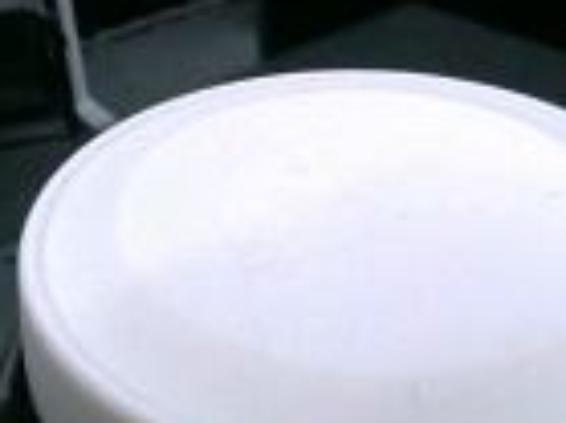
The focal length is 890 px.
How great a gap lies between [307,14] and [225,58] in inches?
41.54

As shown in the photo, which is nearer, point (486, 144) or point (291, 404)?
point (291, 404)

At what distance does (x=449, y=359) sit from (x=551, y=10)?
1142 millimetres

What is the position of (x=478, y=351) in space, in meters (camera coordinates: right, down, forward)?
(0.013, 0.009, 0.058)

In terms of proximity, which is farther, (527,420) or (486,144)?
(486,144)

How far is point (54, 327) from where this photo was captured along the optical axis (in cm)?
6.1

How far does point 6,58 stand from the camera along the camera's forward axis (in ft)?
5.043

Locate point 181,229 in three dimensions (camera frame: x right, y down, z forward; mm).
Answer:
(-8, 1, 68)

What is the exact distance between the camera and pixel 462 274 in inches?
2.53

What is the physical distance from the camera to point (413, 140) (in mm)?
78

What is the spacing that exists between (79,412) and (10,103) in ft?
4.788

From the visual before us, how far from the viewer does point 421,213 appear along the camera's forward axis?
7.0 centimetres

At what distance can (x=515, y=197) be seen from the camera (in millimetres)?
71

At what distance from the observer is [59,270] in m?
0.065

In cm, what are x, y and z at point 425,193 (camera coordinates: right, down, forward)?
(1.1, -0.1, 7.2)

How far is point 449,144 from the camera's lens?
77 millimetres

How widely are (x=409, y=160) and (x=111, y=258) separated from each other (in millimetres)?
27

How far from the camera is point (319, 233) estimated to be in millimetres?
68
